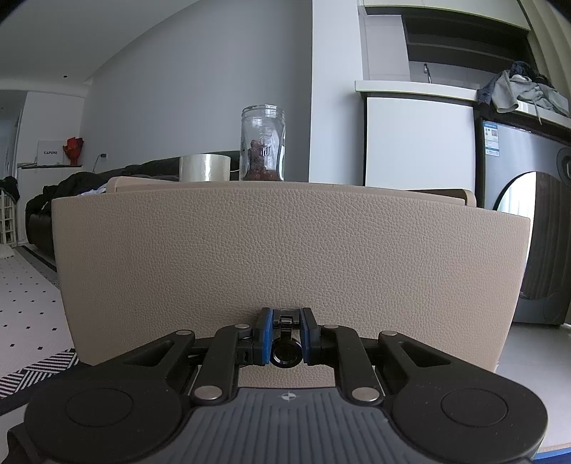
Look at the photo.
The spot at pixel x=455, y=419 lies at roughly 4.0 cm from the camera.
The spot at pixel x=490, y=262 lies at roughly 14.3 cm from the camera.
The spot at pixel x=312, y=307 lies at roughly 14.9 cm from the camera.
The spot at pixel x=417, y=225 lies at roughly 14.1 cm from the camera.
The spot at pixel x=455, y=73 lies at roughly 116.2 cm from the camera.
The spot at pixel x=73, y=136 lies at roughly 298.2 cm from the camera.
